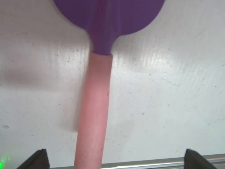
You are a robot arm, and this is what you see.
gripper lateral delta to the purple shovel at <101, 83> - Left by 10 mm
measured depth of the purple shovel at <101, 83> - 106 mm
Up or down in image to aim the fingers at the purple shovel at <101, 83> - Up
